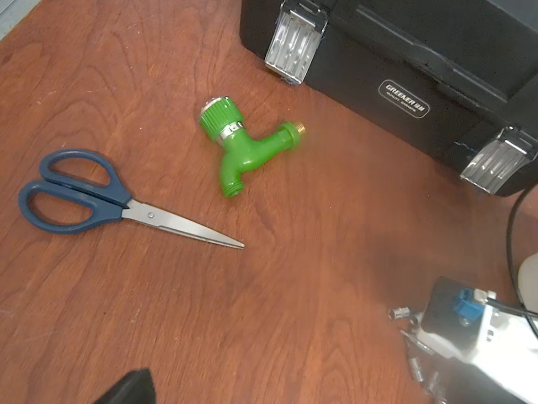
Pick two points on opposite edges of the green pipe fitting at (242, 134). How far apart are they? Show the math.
True size: about 7.1 cm
Edge pixels: (214, 99), (265, 162)
Size in the image = sqrt((265 - 214)^2 + (162 - 99)^2) = 81 px
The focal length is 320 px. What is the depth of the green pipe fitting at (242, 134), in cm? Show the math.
Distance = focal length * true size / size in the image = 320 * 7.1 / 81 = 28.0 cm
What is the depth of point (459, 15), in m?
0.274
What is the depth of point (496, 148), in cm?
34.2
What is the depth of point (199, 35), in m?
0.370
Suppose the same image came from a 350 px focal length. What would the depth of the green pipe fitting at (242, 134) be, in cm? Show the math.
Distance = focal length * true size / size in the image = 350 * 7.1 / 81 = 30.7 cm
